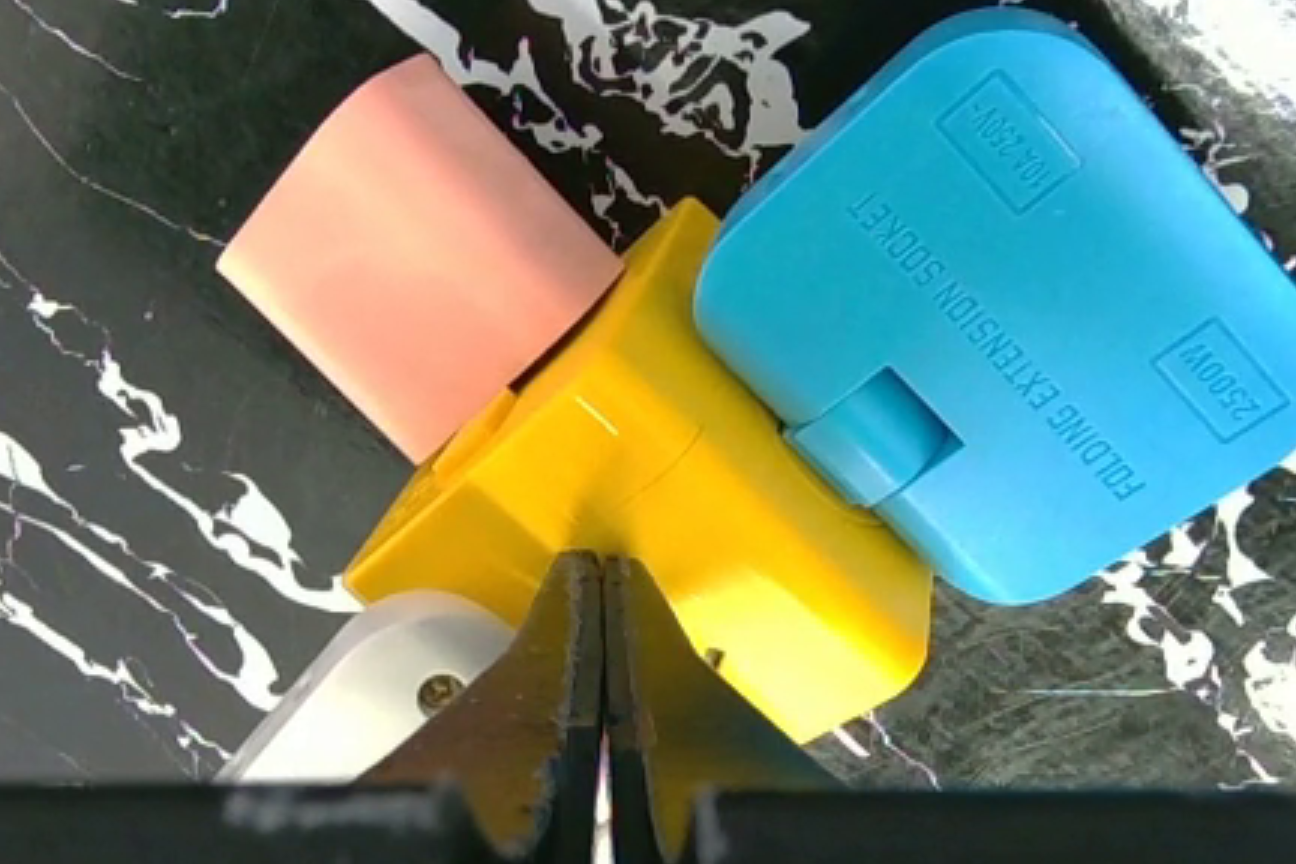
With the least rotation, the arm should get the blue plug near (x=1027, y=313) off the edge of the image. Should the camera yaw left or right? left
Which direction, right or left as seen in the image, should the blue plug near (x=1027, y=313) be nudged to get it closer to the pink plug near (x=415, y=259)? left
